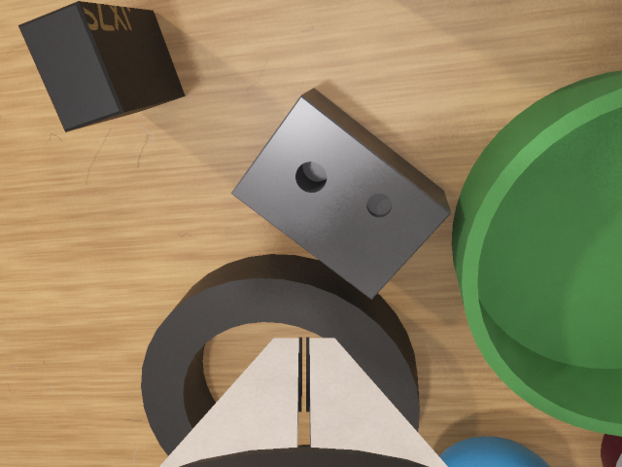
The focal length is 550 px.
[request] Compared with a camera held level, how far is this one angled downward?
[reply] 69 deg.
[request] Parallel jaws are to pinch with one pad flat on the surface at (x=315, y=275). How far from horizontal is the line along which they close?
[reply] 0 deg.
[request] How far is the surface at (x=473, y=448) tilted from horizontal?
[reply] 79 deg.
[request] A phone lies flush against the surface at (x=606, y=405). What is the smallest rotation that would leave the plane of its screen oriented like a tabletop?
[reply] 90 deg.
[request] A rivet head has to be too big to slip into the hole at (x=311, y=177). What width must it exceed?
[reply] 1 centimetre.
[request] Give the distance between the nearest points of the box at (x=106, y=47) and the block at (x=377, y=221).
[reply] 4 centimetres.
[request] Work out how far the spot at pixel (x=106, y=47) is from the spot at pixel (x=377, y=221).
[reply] 10 centimetres.
